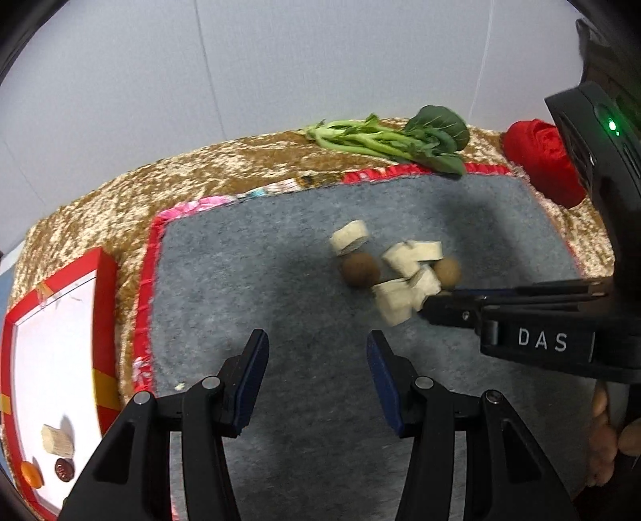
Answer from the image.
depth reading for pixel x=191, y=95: 21 centimetres
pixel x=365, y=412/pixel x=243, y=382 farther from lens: Pixel x=365, y=412
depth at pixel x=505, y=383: 12 centimetres
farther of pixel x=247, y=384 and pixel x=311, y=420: Pixel x=311, y=420
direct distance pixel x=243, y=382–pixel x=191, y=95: 30 centimetres
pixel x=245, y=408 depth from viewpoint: 7 centimetres
